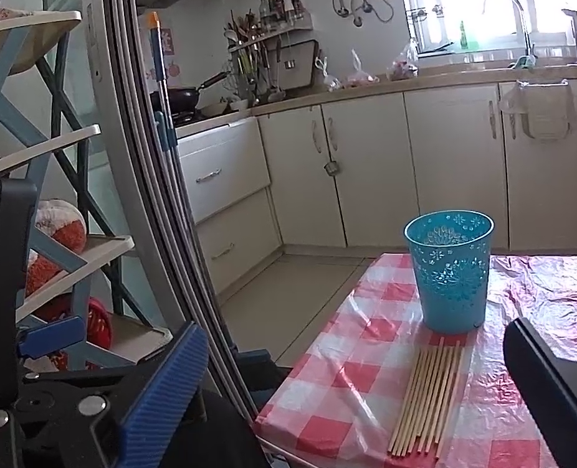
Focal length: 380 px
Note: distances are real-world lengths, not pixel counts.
the spot at pixel (521, 309) distance from the spot at pixel (383, 9):
6ft
closest to lens, the spot at pixel (497, 332) or the spot at pixel (234, 413):
the spot at pixel (234, 413)
real distance the spot at pixel (234, 413) to the spot at pixel (485, 176):
4ft
far object the spot at pixel (485, 176) vs the spot at pixel (383, 9):
the spot at pixel (383, 9)
the spot at pixel (330, 210) z distance from camera:
6ft
the spot at pixel (497, 332) ↔ the spot at pixel (353, 113) distance:
4ft
the spot at pixel (353, 113) z-depth:
5ft
